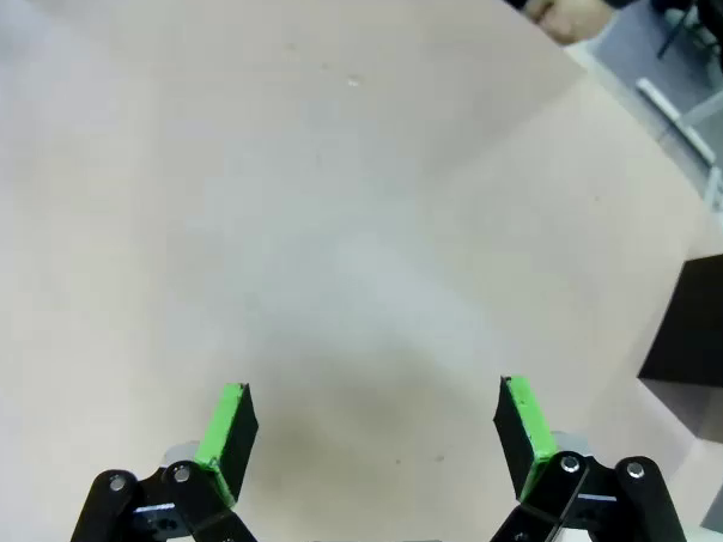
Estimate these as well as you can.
Question: Camera distance of the black box near 698,333 (inches)? Leave out the unit.
Answer: 9.4

Question: What is the distance between the camera and pixel 563,128 (inches)? Leave out the unit.
Answer: 11.3

Question: What's the depth to pixel 547,384 (inches)? Leave out the unit.
Answer: 10.3

Question: If I'm looking through this camera, how far away is pixel 423,477 (inches)? Leave out the unit.
Answer: 9.6

Question: how far away is pixel 52,458 from the camera in this shot
Report lengths in inches. Leave out the unit.
Answer: 8.3

Question: What's the range from the camera to pixel 41,229 (inches)? Leave out the unit.
Answer: 8.9

Question: Distance of pixel 31,336 from the lens (inches)? Leave out the unit.
Answer: 8.6

